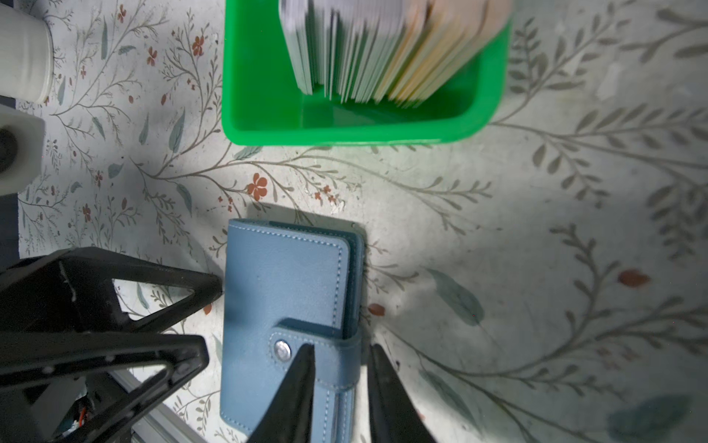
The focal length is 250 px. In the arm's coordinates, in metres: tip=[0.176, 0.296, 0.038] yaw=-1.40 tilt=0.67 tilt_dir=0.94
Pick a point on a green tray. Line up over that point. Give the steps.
Green tray: at (264, 96)
Spot straight below the gripper: (354, 342)
Error right in the picture ≈ -0.035 m
Error up in the picture ≈ 0.098 m
Picture right, in the arm's axes = (cos(yaw), sin(yaw)) = (cos(-1.40), sin(-1.40)) = (0.170, -0.985)
Picture up, in the arm's axes = (-sin(yaw), cos(yaw)) = (0.985, 0.170)
Move = error right * picture right + error up * picture up = -0.035 * (0.170, -0.985) + 0.098 * (0.985, 0.170) = (0.091, 0.051) m
New position = tip + move = (0.176, 0.296) + (0.091, 0.051) = (0.267, 0.347) m
Distance to move = sqrt(0.091^2 + 0.051^2) = 0.104 m
Lined up before the move (within 0.02 m)? 0.104 >= 0.02, so no
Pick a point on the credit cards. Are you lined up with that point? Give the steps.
Credit cards: at (367, 50)
Spot straight below the gripper: (354, 342)
Error right in the picture ≈ 0.018 m
Error up in the picture ≈ 0.094 m
Picture right, in the arm's axes = (cos(yaw), sin(yaw)) = (cos(-1.40), sin(-1.40)) = (0.170, -0.985)
Picture up, in the arm's axes = (-sin(yaw), cos(yaw)) = (0.985, 0.170)
Move = error right * picture right + error up * picture up = 0.018 * (0.170, -0.985) + 0.094 * (0.985, 0.170) = (0.096, -0.002) m
New position = tip + move = (0.176, 0.296) + (0.096, -0.002) = (0.272, 0.294) m
Distance to move = sqrt(0.096^2 + (-0.002)^2) = 0.096 m
Lined up (within 0.02 m)? 0.096 >= 0.02, so no
